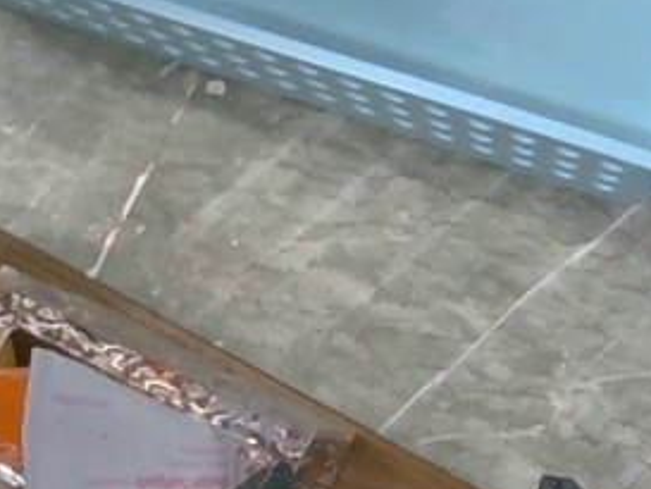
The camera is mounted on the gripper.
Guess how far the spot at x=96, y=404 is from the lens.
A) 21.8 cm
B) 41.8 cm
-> A
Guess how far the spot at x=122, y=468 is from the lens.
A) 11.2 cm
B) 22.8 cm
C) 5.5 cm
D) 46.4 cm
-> B
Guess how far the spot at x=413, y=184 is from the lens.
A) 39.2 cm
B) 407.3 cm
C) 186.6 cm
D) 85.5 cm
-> A
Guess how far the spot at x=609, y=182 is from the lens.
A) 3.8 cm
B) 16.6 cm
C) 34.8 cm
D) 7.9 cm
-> C
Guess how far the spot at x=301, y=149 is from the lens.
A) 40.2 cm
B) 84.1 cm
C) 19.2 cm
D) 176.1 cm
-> A
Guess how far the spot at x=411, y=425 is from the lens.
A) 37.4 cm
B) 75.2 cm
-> A
